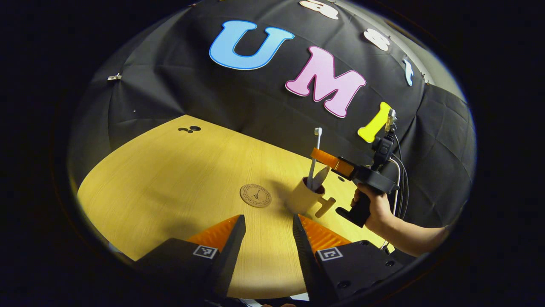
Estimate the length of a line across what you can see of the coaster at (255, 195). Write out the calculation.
Physical size ~ 8.9 cm
Opposite edges: (240, 188), (270, 203)
Apparent size = sqrt((270 - 240)**2 + (203 - 188)**2) = 34 px
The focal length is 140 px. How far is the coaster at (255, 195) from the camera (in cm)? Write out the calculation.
Distance from the camera = focal length * physical size / apparent size = 140 * 8.9 / 34 = 36.6 cm
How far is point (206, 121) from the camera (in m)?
0.64
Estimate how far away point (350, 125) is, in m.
0.65
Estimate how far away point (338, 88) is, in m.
0.52
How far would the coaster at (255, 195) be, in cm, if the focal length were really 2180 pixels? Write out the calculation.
Distance from the camera = focal length * physical size / apparent size = 2180 * 8.9 / 34 = 570.6 cm
